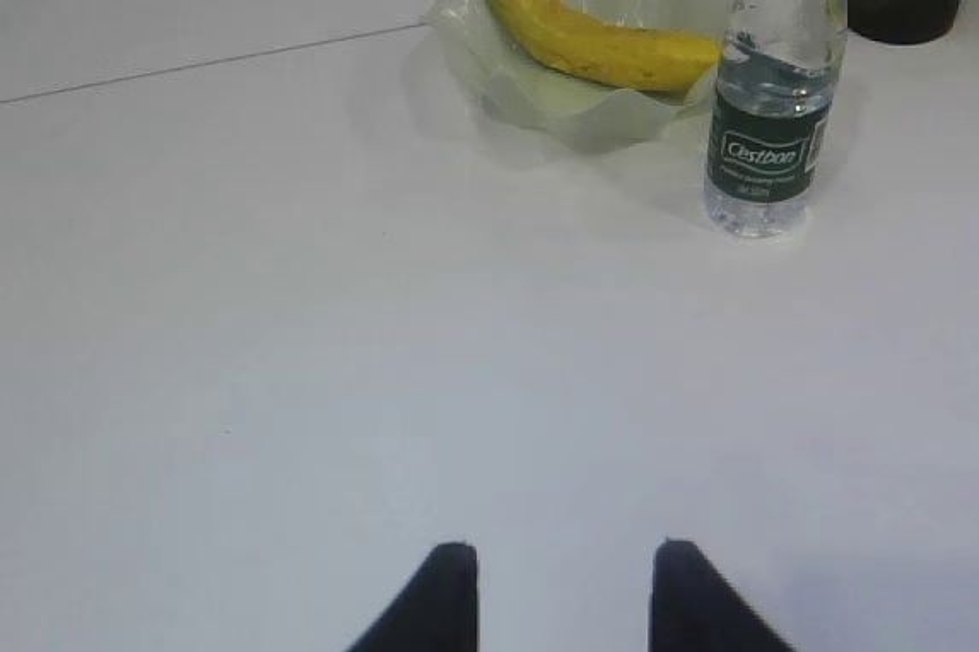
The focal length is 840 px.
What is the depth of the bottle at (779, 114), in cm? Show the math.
Real span ≈ 5.6 cm
Edge pixels: (715, 102), (824, 124)
Apparent span = √((824 − 715)² + (124 − 102)²) = 111 px
Depth = focal length × real span / apparent span = 840 × 5.6 / 111 = 42.4 cm
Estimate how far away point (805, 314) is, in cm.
44.3
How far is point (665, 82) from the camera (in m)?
0.553
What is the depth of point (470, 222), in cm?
50.6
